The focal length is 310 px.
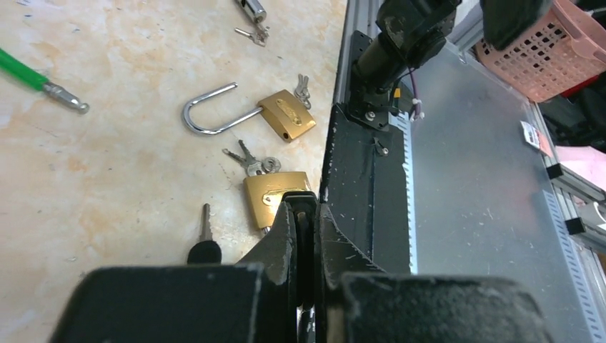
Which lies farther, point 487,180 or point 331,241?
point 487,180

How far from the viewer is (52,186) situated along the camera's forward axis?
0.723ft

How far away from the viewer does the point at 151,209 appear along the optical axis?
24.6 centimetres

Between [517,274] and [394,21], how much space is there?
15.14 inches

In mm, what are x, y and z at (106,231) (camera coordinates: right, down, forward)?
(-148, 44, 224)

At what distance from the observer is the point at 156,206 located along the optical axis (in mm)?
249

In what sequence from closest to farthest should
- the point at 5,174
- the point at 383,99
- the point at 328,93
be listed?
1. the point at 5,174
2. the point at 328,93
3. the point at 383,99

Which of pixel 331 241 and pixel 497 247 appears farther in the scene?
pixel 497 247

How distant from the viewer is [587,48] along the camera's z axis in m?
0.638

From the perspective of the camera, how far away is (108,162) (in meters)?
0.246

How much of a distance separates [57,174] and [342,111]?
310mm

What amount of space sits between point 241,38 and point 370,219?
270mm

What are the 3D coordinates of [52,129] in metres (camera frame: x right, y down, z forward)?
(-0.198, -0.032, 0.237)

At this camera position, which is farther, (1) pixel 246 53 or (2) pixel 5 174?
(1) pixel 246 53

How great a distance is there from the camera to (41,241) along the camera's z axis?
0.667 ft

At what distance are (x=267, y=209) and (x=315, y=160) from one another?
0.097 metres

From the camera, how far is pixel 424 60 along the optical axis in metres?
0.386

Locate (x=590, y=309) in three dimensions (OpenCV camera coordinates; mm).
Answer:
(448, 218, 485)

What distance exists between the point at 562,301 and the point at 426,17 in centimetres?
45.7

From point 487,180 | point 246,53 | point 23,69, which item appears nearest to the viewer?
point 23,69

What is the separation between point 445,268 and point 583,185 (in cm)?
51.0

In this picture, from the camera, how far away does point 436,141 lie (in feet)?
1.606

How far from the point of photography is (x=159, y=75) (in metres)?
0.304
